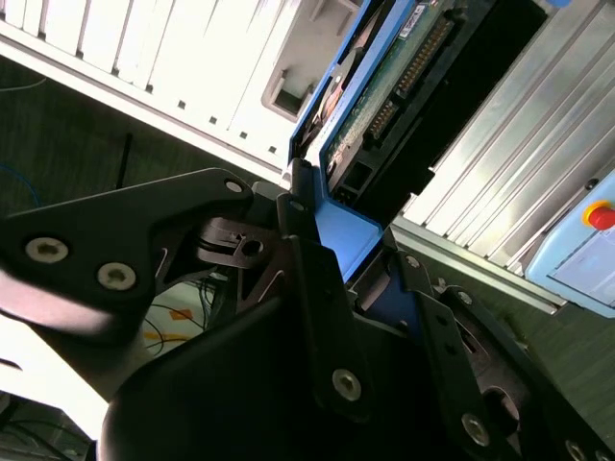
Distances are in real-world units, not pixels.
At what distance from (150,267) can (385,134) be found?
0.282 feet

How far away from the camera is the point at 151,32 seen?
40.9 centimetres

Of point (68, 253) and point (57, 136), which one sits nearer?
point (68, 253)

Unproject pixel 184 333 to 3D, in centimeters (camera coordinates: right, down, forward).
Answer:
(-50.8, 43.6, 156.9)

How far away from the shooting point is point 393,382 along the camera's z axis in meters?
0.08

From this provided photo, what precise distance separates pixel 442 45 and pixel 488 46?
1.3 cm

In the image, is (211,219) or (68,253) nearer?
(68,253)

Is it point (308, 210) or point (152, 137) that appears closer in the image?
point (308, 210)

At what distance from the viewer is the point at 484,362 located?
0.358 ft

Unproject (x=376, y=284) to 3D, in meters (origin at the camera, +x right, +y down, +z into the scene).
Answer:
(0.024, 0.020, 0.133)

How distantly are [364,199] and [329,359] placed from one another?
3.01 inches

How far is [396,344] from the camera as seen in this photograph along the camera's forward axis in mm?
92

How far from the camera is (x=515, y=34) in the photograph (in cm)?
10.6

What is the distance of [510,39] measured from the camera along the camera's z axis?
106 millimetres

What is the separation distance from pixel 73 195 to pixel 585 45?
5.097 feet

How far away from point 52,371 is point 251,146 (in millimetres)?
432

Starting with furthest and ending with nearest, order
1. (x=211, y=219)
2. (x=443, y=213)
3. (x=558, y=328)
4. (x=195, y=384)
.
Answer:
1. (x=558, y=328)
2. (x=443, y=213)
3. (x=211, y=219)
4. (x=195, y=384)

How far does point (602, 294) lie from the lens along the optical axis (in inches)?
22.36

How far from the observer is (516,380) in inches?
3.95

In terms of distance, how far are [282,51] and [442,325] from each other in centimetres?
39.0

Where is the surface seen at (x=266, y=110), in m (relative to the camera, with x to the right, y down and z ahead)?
(-0.048, -0.141, 0.455)

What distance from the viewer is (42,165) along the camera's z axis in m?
1.36

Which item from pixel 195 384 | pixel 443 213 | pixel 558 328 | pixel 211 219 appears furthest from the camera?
pixel 558 328
